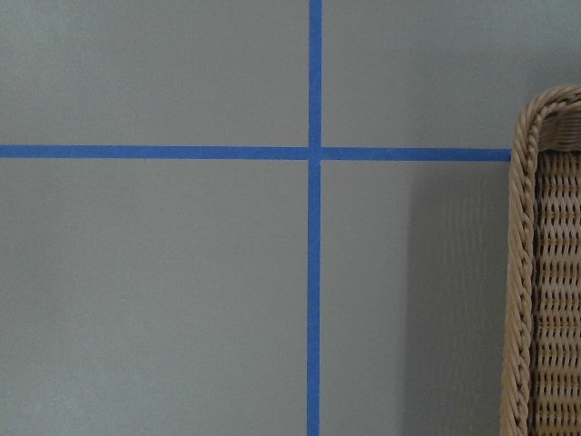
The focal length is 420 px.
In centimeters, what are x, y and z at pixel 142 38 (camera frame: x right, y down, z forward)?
(-12.0, -14.6, 34.0)

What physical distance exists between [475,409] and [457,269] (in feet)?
0.37

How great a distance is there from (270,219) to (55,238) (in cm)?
17.6

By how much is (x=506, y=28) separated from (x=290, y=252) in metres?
0.25

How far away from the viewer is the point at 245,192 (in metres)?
0.34

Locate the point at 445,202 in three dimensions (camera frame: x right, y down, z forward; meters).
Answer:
(0.125, -0.014, 0.340)

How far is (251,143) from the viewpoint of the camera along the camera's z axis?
341 millimetres

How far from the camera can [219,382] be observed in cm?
34.3

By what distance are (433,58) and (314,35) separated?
0.320 ft

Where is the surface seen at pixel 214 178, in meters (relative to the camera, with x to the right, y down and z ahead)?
(-0.061, -0.033, 0.342)

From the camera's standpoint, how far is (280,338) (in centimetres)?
34.3

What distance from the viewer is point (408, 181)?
13.39 inches

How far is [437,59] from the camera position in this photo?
34.0 centimetres

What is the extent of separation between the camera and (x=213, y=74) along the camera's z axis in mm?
341

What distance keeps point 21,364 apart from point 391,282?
1.016 ft

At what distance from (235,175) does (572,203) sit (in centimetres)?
26.4

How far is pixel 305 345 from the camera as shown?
34.2 cm

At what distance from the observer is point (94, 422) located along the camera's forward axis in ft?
1.12
